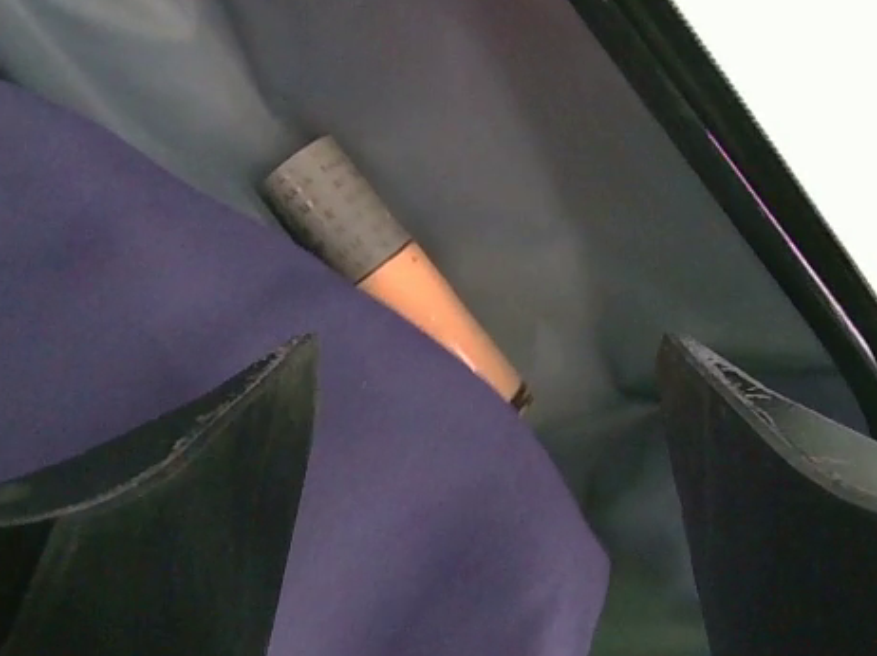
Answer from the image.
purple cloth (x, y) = 111,366
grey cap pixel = 378,258
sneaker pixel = no sneaker in this image
